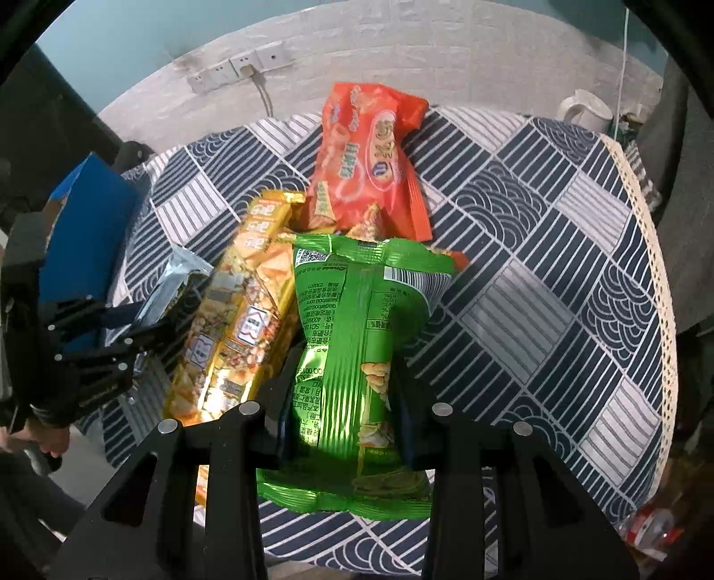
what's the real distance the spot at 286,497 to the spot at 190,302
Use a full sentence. The distance of the spot at 286,497 from the spot at 190,302 is about 0.198 metres.
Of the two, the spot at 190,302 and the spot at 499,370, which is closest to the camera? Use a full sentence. Looking at the spot at 190,302 and the spot at 499,370, what sits nearer the lens is the spot at 499,370.
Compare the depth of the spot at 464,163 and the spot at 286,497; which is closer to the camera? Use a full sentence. Measured from the camera, the closer of the spot at 464,163 and the spot at 286,497 is the spot at 286,497.
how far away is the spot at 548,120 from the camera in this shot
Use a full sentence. Measured from the camera, the spot at 548,120 is 0.197 metres away.
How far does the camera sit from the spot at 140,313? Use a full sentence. The camera sees the spot at 140,313 at a depth of 0.185 metres.
